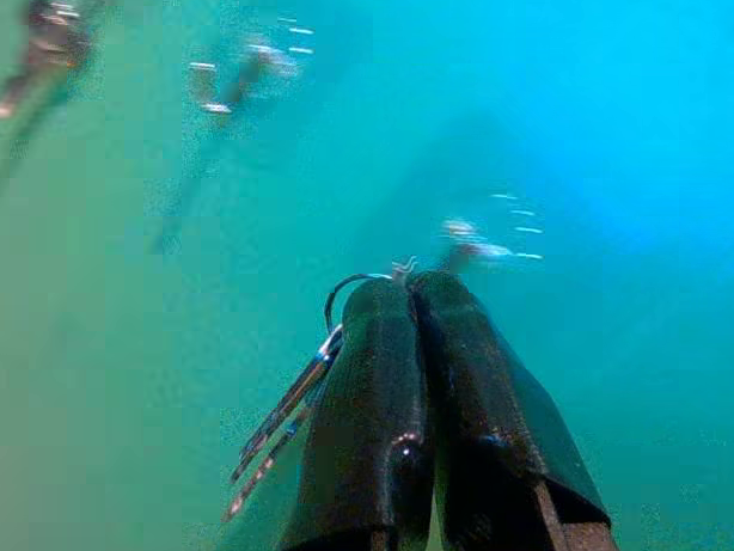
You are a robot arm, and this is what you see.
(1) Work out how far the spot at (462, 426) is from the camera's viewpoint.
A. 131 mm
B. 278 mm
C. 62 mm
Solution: C
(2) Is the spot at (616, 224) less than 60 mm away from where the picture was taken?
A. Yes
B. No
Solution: B
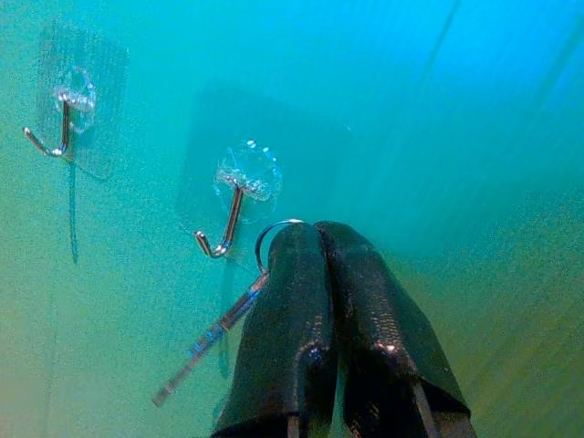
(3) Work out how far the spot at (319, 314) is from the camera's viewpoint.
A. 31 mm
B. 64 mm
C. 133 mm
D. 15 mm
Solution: B
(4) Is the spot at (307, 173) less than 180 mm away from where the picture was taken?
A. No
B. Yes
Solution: B
